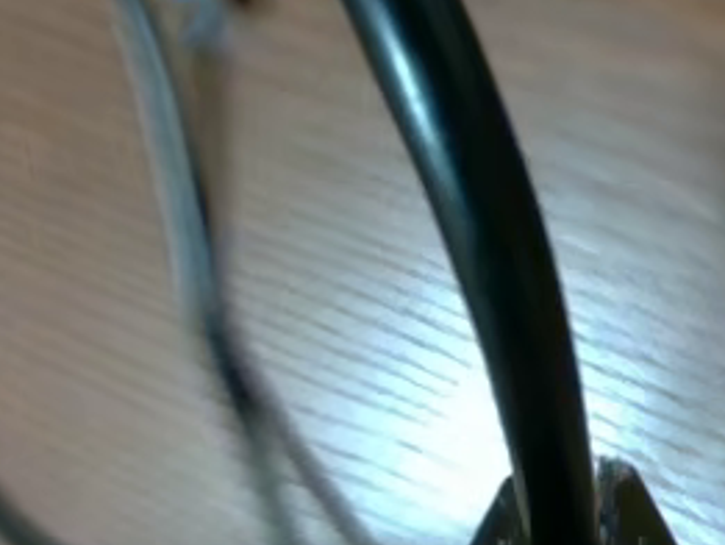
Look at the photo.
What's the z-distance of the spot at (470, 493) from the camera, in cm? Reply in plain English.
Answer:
I'd estimate 15.8 centimetres.
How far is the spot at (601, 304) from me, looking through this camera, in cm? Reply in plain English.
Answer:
The spot at (601, 304) sits about 14.0 centimetres away.
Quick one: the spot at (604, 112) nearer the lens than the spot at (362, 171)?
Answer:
yes
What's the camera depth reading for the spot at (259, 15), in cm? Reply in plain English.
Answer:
The depth is 15.9 centimetres.
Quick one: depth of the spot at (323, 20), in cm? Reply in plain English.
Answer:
Roughly 15.4 centimetres from the viewpoint.
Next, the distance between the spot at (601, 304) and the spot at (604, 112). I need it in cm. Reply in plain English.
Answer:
That's roughly 3.0 centimetres.
